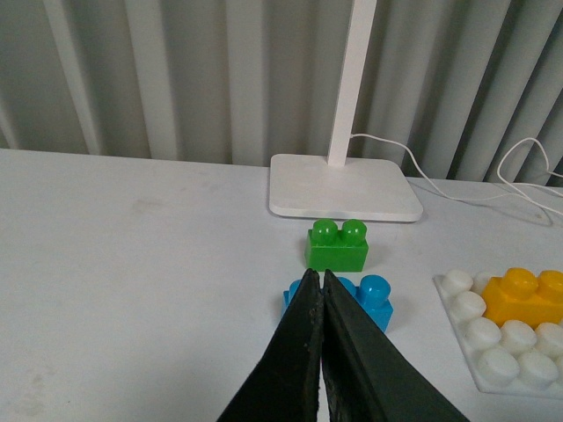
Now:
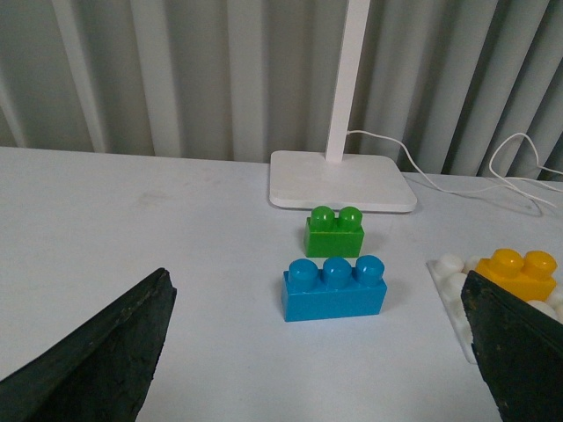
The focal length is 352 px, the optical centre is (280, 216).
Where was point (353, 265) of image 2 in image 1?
[357, 284]
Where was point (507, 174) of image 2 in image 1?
[515, 180]
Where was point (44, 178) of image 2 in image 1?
[35, 182]
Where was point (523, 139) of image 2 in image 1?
[533, 144]
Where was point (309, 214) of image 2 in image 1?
[310, 225]
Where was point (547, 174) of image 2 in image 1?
[556, 180]
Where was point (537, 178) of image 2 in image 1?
[546, 183]
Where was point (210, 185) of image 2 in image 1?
[208, 191]
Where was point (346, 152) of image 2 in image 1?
[349, 156]
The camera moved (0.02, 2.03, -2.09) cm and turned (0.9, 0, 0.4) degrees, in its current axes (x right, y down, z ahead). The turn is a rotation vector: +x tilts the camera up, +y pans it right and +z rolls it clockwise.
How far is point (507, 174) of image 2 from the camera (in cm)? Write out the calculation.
Match in image 1: (515, 180)
Lens distortion: small
Without the rotation = (515, 180) rotated by (-0.9, 0, -0.4) degrees = (514, 184)
Shift in y = 184 - 174 = 10 px
Pixels from centre = 184 - 216 = -32 px
Depth = (focal length · move down - pixels from centre · move ahead) / shift = (352 · 2.03 - (-32) · (-2.09)) / 10 = (714.56 - 66.88) / 10 = 647.68 / 10 = 64.8 cm
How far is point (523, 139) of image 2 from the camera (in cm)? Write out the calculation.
Match in image 1: (533, 144)
Lens distortion: small
Without the rotation = (533, 144) rotated by (-0.9, 0, -0.4) degrees = (532, 148)
Shift in x = 532 - 523 = 9 px, too small to triangulate
Estimated depth ≈ 61.3 cm
